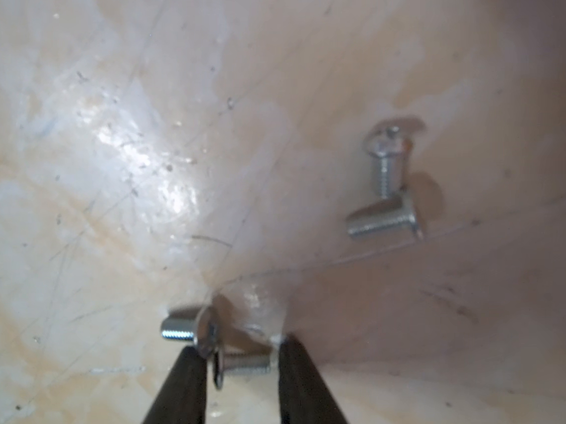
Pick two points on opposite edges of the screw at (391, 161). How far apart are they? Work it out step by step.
True span ≈ 1.4 cm
Edges: (383, 128), (399, 190)
Apparent span = √((399 − 383)² + (190 − 128)²) = 64 px
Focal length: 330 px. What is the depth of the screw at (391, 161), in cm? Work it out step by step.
Distance = focal length × true span / apparent span = 330 × 1.4 / 64 = 7.2 cm
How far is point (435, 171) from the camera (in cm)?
7.4
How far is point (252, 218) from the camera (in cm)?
8.3
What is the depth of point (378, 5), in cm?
6.4
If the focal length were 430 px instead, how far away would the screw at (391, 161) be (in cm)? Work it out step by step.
Distance = focal length × true span / apparent span = 430 × 1.4 / 64 = 9.4 cm
